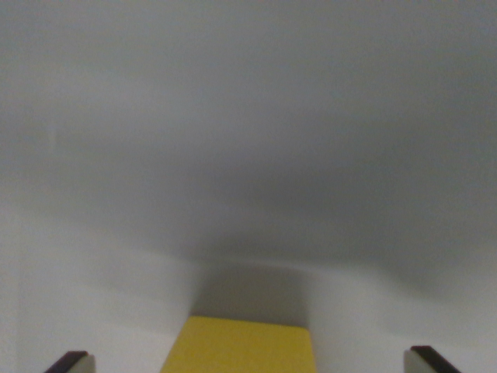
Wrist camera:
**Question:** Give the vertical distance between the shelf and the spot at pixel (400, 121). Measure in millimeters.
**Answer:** 0 mm

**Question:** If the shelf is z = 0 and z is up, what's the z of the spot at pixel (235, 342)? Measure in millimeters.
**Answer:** 17 mm

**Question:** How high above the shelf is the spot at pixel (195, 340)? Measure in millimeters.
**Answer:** 18 mm

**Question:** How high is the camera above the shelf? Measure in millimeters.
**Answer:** 163 mm

